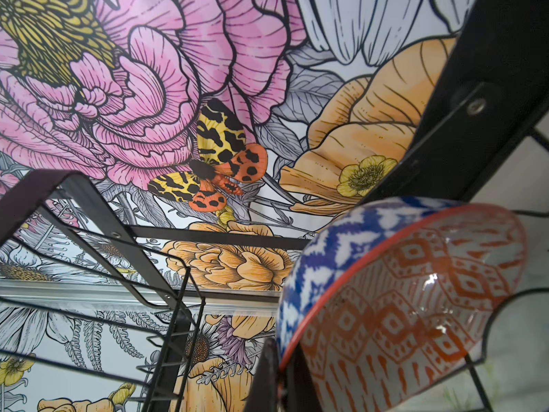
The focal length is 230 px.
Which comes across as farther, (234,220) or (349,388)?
(234,220)

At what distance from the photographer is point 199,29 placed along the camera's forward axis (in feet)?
0.515

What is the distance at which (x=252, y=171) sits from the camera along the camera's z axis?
0.247m

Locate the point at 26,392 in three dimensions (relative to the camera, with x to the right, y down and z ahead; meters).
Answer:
(-0.473, 0.331, 0.443)

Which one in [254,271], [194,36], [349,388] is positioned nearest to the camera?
[349,388]

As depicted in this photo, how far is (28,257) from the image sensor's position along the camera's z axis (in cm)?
44.4

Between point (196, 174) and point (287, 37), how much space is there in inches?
6.10

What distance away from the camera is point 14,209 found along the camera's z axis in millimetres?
98

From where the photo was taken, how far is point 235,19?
0.151 metres

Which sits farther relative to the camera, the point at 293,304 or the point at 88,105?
the point at 88,105

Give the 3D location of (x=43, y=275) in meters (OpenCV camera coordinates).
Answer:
(-0.490, 0.138, 0.503)

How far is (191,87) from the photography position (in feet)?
0.609

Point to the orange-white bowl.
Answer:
(405, 303)

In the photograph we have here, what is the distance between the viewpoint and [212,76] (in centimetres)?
17.8

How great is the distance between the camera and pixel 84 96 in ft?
0.656

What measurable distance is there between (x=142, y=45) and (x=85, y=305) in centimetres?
58.4

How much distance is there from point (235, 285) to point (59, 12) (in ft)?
1.445

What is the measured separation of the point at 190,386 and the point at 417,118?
0.551 m
